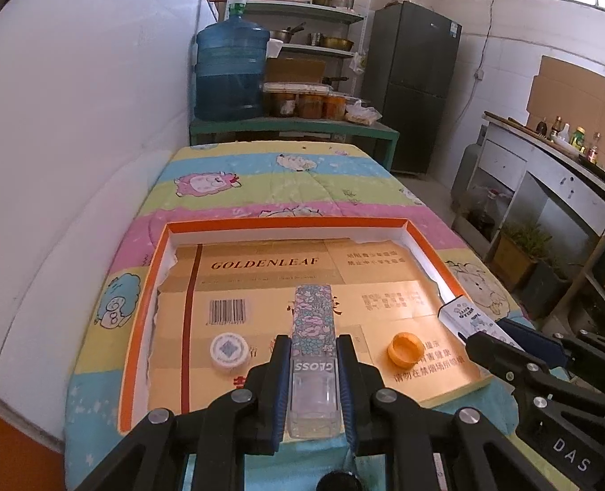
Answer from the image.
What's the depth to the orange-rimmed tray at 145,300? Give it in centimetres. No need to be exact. Approximately 20 cm.
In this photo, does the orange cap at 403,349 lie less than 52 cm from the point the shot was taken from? Yes.
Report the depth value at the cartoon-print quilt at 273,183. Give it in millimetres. Approximately 463 mm.
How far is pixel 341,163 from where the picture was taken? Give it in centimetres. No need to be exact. Approximately 60 cm.
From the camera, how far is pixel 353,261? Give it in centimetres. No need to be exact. Approximately 30 cm.
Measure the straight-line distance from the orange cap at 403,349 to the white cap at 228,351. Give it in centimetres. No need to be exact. Approximately 14 cm.
